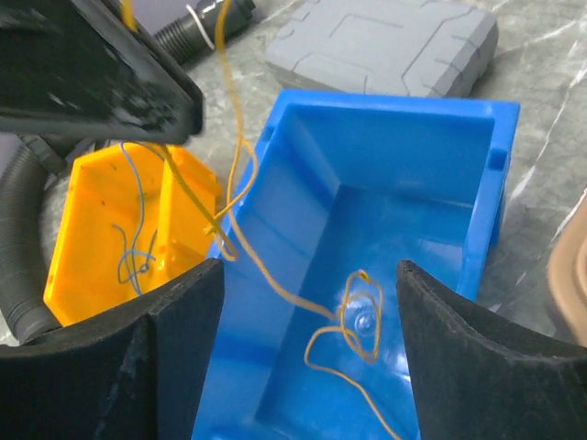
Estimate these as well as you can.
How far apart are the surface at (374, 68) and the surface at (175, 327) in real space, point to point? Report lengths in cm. 29.6
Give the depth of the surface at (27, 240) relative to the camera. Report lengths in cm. 47.4
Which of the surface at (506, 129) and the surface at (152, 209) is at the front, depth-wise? surface at (506, 129)
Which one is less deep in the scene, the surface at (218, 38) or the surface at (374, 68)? surface at (374, 68)
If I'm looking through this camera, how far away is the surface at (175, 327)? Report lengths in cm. 10.4
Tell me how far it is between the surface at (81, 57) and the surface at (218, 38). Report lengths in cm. 43.1
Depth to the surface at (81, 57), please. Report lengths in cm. 9.5
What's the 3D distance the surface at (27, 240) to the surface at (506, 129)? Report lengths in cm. 50.2
